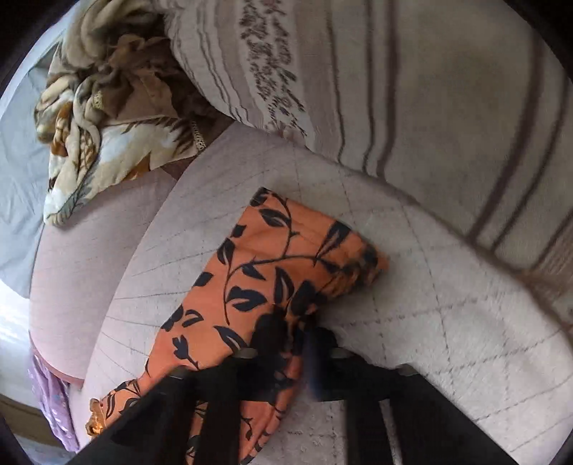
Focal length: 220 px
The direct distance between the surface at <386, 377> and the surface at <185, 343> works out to 13.5 centimetres.
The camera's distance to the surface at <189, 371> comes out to 7.5 centimetres.
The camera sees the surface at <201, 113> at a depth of 29.0 centimetres.
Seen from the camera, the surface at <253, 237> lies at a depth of 15.0 centimetres.
